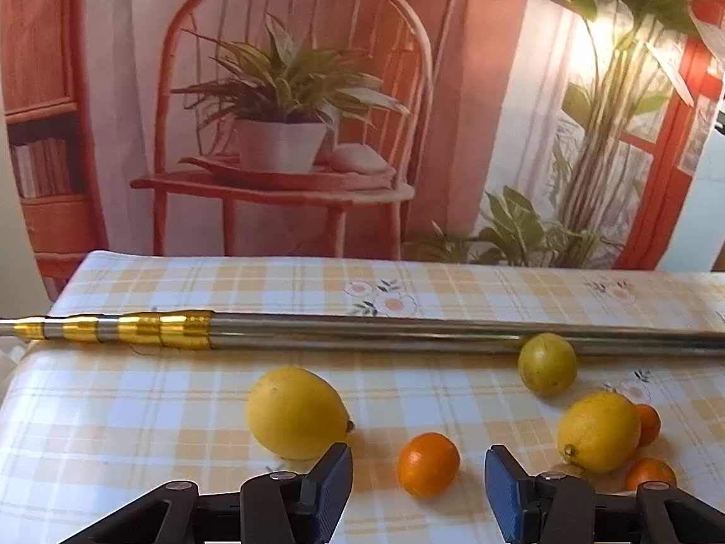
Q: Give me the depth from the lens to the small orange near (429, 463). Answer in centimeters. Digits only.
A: 26.9
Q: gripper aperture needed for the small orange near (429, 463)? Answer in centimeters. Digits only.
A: 3.6
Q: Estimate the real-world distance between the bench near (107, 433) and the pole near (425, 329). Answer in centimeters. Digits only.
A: 24.9
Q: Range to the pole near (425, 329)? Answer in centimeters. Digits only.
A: 36.8
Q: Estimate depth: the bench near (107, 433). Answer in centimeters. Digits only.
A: 27.1
